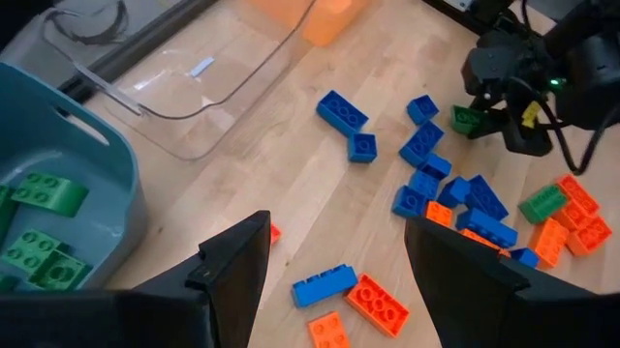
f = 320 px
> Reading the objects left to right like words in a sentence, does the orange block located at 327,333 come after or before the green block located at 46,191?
After
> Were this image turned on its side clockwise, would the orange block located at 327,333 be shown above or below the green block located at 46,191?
Below
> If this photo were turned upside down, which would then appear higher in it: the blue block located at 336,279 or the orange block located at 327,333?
The orange block
